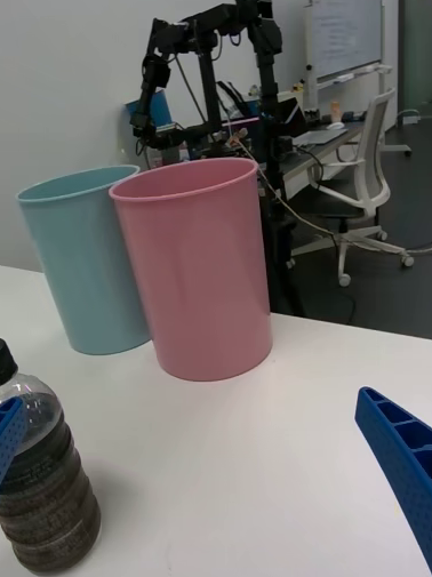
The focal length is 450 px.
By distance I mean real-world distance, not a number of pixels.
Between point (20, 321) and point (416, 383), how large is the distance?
591mm

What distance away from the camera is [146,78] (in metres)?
1.101

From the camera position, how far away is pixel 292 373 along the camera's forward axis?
511mm

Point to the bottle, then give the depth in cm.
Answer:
(30, 459), 28.9 cm

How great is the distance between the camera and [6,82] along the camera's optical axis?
1.601 metres

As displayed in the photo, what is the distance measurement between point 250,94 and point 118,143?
3.927 feet

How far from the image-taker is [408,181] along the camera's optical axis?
3.920 metres

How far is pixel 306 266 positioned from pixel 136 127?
5.767 ft

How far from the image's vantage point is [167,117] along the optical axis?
2.151 m

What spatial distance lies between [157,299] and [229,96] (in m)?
2.449

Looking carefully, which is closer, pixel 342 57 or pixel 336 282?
pixel 336 282

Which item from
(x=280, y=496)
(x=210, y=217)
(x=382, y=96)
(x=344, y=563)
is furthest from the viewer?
(x=382, y=96)

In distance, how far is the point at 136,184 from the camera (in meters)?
0.534

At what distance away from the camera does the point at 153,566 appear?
1.082ft

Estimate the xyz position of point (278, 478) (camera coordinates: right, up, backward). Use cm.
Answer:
(5.2, -16.1, -38.6)

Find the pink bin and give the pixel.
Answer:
(199,266)

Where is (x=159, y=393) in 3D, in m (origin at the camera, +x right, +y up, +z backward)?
(-0.065, -0.120, -0.512)

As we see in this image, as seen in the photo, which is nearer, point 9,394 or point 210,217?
point 9,394

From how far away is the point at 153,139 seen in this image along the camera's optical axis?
122.9 centimetres
